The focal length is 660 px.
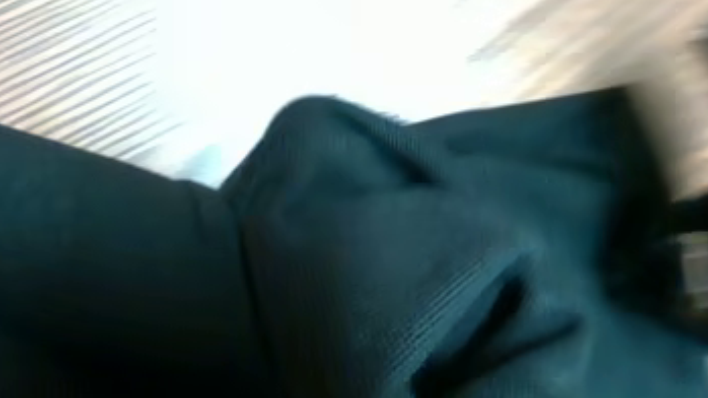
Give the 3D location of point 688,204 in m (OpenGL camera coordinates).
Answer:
(0.131, -0.002, -0.258)

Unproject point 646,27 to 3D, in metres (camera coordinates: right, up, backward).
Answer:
(0.144, 0.084, -0.326)

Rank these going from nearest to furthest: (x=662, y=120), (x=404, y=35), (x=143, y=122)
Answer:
(x=143, y=122), (x=404, y=35), (x=662, y=120)

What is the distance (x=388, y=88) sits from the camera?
30.4 cm

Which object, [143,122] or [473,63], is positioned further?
[473,63]

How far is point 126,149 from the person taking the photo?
0.933 feet

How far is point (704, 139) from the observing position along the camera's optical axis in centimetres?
33.0

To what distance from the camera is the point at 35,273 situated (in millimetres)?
236

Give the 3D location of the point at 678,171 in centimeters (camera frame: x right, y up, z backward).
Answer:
(16.1, 1.3, -32.7)

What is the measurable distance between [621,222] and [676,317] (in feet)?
0.162

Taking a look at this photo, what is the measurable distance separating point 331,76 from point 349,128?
41 mm

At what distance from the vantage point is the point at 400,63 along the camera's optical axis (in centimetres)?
30.6

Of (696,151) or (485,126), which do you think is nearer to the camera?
(485,126)

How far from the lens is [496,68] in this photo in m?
0.313

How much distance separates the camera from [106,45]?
0.934 feet

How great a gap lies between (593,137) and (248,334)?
7.55 inches

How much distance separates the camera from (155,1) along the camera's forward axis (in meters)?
0.289

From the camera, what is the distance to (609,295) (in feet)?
0.988

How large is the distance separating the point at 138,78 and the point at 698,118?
0.882 ft

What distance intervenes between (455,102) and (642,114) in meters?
0.095

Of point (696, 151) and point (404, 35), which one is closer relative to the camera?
point (404, 35)

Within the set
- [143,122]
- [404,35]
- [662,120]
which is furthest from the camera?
[662,120]

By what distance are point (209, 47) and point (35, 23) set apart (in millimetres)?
73
